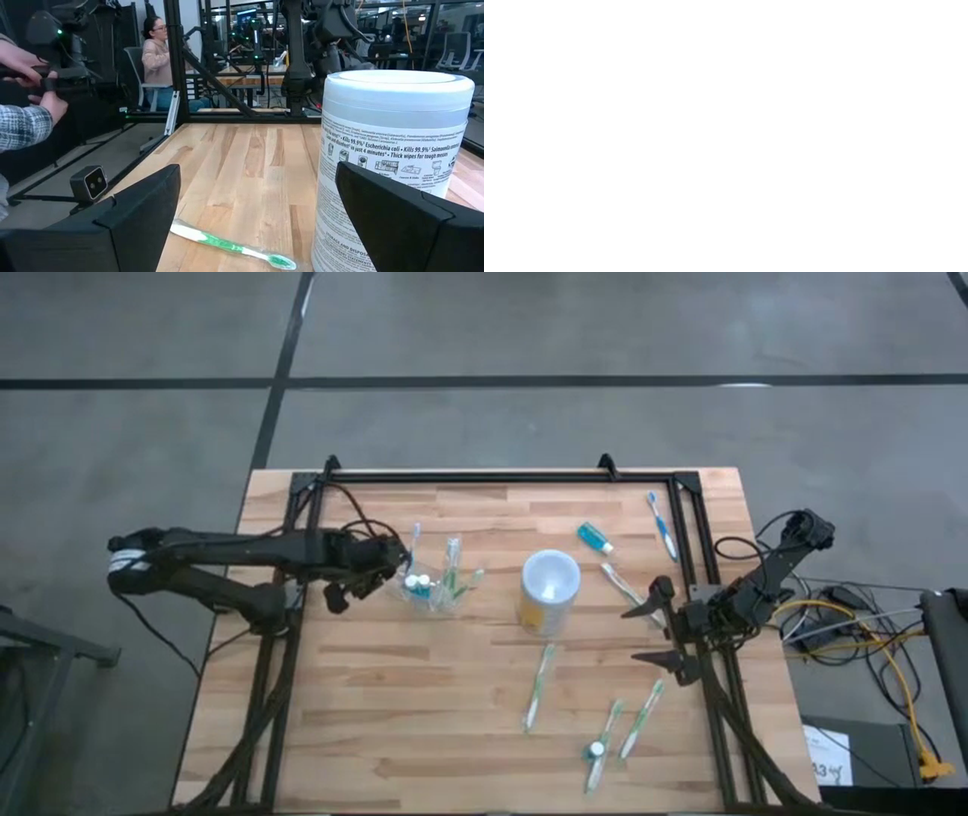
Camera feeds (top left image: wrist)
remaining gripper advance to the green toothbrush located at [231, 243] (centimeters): 15
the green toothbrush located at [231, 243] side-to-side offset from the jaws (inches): left by 1
